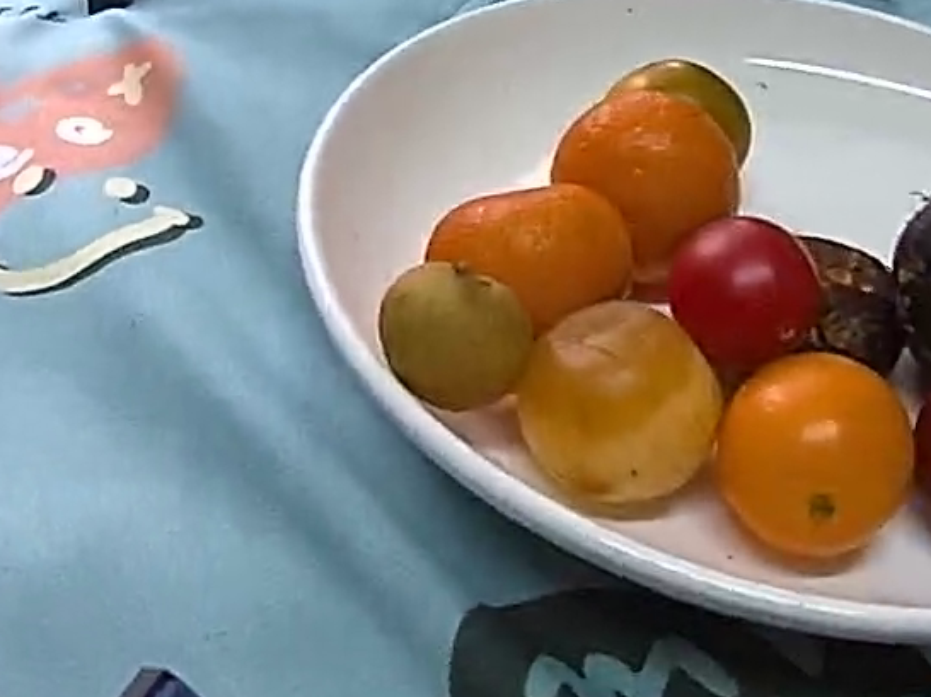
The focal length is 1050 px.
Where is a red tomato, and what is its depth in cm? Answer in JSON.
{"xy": [742, 278], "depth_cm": 19.8}
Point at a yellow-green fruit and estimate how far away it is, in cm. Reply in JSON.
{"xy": [447, 324], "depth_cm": 18.8}
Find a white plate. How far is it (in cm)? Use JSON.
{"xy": [873, 116], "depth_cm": 33.4}
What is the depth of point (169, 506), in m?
0.201
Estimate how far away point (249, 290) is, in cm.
25.0
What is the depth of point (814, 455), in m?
0.181
